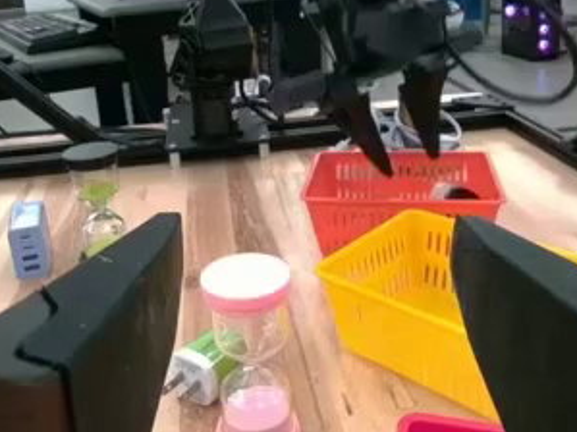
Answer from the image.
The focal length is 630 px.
The real-world distance between the red basket at pixel (346,176) and the pink lid at pixel (244,278) is approximately 30.1 cm.
The span of the pink lid at pixel (244,278) from edge to edge is 4.3 cm.
Seen from the camera, the red basket at pixel (346,176) lies at a depth of 58.5 cm.
Relative to the camera, the pink lid at pixel (244,278) sits at a depth of 29.9 cm.
